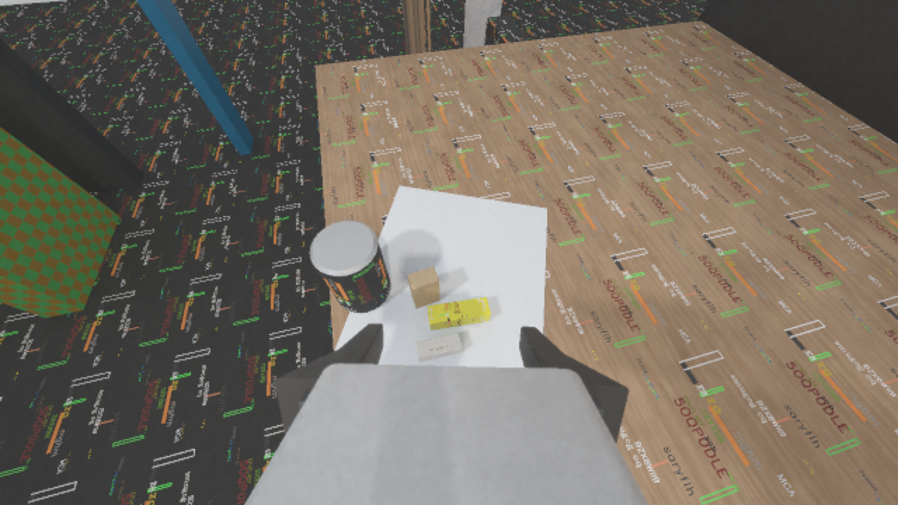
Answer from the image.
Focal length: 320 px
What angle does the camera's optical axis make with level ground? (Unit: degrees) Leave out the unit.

57

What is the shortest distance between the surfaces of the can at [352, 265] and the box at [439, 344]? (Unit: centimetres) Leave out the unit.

7

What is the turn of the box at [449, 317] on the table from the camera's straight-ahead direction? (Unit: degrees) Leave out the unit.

79

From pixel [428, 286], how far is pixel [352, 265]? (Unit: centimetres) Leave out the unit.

10

